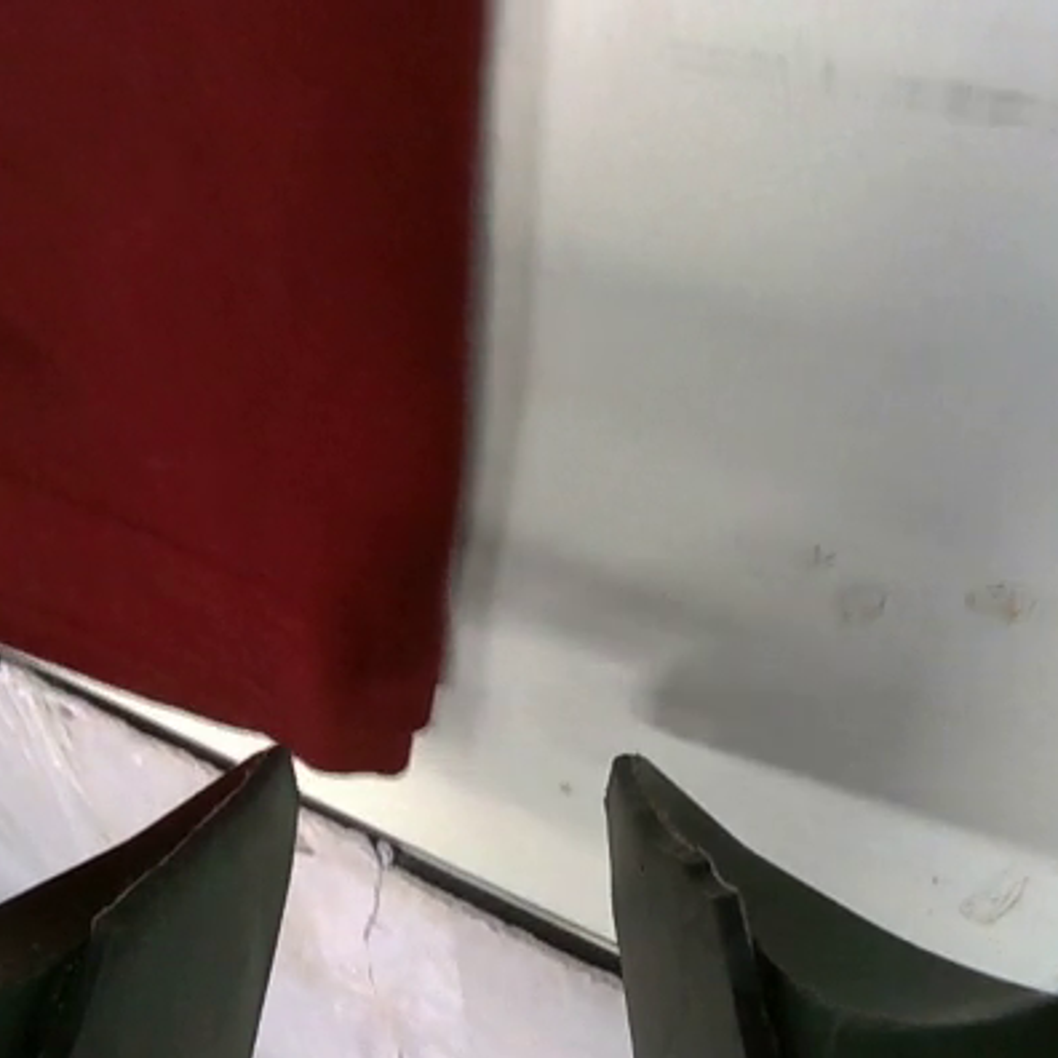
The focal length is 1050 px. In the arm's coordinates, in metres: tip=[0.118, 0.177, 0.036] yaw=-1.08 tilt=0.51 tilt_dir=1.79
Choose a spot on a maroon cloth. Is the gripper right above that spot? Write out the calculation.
Maroon cloth: at (57, 308)
Going straight down, the gripper lands at: (529, 671)
Error right in the image ~ -0.078 m
Error up in the image ~ 0.045 m
Image right, in the arm's axes = (cos(yaw), sin(yaw)) = (cos(-1.08), sin(-1.08)) = (0.471, -0.882)
Image up, in the arm's axes = (-sin(yaw), cos(yaw)) = (0.882, 0.471)
Move = error right * image right + error up * image up = -0.078 * (0.471, -0.882) + 0.045 * (0.882, 0.471) = (0.003, 0.090) m
Target = tip + move = (0.118, 0.177) + (0.003, 0.090) = (0.121, 0.267) m
Length of the move = sqrt(0.003**2 + 0.090**2) = 0.090 m
Lined up (within 0.02 m)? 0.090 >= 0.02, so no
